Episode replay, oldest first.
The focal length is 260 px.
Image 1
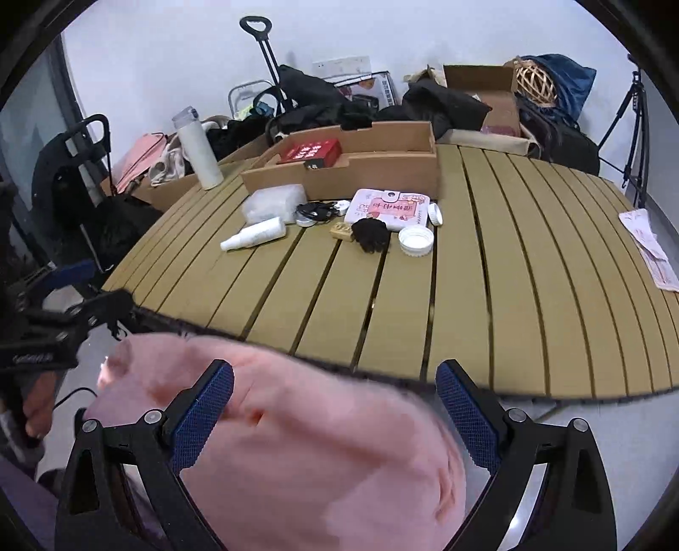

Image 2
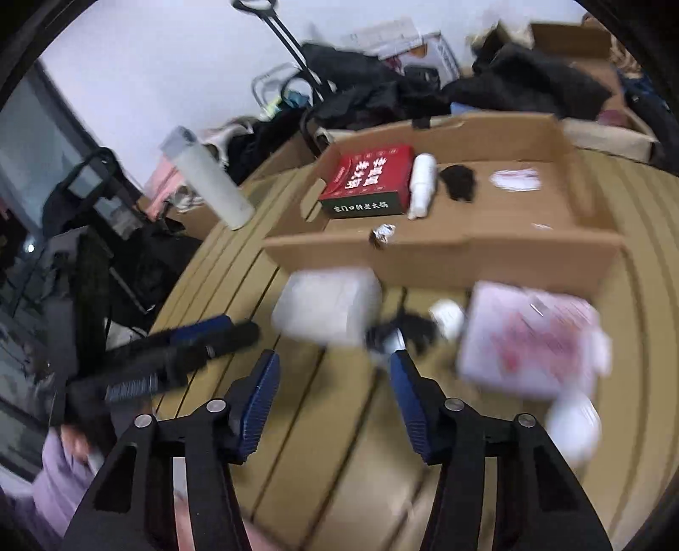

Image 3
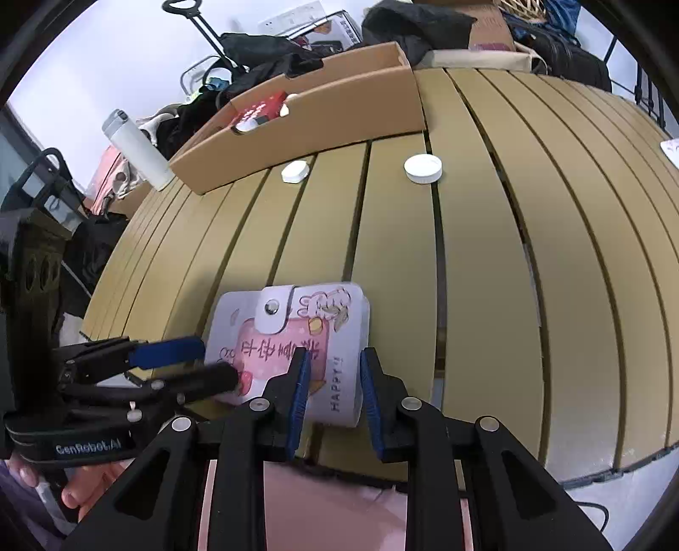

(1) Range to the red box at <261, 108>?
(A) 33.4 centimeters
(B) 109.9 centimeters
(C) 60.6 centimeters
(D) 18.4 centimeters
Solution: (A)
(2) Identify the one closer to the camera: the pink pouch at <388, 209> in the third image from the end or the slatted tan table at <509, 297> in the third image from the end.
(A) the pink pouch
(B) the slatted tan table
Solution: (B)
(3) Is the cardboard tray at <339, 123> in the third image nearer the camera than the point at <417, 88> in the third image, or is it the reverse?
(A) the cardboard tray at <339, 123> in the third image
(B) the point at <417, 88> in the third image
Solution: (B)
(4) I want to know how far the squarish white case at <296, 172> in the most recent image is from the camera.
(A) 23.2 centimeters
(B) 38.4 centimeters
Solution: (A)
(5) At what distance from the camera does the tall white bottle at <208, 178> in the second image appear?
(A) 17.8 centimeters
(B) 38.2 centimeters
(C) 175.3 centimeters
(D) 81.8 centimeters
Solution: (B)
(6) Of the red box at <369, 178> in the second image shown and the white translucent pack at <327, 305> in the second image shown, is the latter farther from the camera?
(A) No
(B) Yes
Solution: (A)
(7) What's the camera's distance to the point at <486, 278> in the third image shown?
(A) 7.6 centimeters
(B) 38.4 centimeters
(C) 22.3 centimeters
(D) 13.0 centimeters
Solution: (D)
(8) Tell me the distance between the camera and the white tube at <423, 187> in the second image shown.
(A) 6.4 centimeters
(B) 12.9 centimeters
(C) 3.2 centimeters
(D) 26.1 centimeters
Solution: (D)
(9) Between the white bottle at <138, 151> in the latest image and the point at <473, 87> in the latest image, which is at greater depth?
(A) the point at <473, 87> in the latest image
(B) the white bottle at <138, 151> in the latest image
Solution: (B)
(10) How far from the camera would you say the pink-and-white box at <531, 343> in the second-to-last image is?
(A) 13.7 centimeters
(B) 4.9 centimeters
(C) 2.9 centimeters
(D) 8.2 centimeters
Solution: (A)
